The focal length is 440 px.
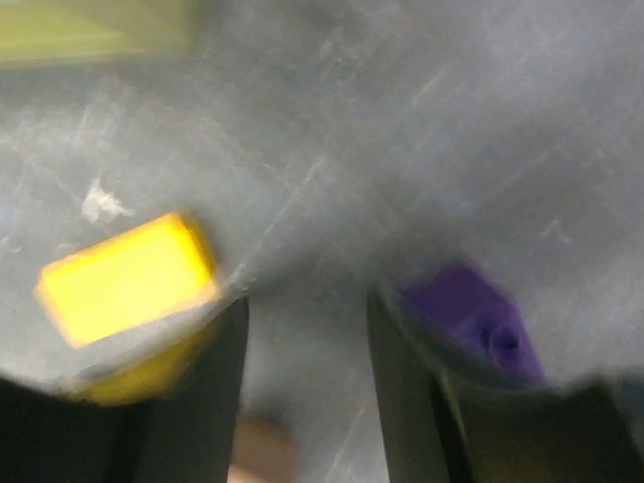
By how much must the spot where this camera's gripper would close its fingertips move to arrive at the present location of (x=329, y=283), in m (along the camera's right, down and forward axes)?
(0.008, -0.002, 0.005)

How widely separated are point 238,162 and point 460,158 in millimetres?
73

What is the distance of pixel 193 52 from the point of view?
13.0 cm

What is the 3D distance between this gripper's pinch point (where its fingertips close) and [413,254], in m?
0.039

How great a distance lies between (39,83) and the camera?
130 millimetres

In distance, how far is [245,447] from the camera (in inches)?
5.98

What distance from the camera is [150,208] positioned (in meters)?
0.143

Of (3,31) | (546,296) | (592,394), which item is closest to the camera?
(592,394)

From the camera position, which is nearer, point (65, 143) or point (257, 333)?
point (65, 143)

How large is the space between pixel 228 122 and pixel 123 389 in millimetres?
95

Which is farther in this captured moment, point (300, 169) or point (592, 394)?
point (300, 169)

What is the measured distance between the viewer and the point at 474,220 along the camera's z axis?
0.151 m

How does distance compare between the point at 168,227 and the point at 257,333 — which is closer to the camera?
the point at 168,227

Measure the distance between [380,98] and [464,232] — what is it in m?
0.054

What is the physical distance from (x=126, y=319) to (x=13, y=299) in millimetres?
47

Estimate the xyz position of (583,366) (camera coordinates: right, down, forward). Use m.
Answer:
(0.102, 0.049, 0.171)

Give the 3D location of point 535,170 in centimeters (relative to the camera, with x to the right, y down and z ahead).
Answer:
(7.2, -2.4, 14.7)

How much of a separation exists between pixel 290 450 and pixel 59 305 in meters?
0.101

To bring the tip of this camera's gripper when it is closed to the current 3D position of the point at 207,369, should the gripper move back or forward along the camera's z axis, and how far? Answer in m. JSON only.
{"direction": "back", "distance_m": 0.065}

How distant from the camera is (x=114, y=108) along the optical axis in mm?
133

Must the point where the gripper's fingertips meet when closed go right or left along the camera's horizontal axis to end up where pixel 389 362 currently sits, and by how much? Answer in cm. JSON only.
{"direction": "right", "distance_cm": 2.1}

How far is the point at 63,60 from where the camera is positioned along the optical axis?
5.06 inches

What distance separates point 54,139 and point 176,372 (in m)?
0.102

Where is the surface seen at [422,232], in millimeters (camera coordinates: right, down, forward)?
(34, -3, 151)

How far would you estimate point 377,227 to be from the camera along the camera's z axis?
0.491 feet

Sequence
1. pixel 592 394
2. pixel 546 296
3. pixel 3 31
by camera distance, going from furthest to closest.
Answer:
1. pixel 546 296
2. pixel 3 31
3. pixel 592 394

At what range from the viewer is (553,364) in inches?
6.68
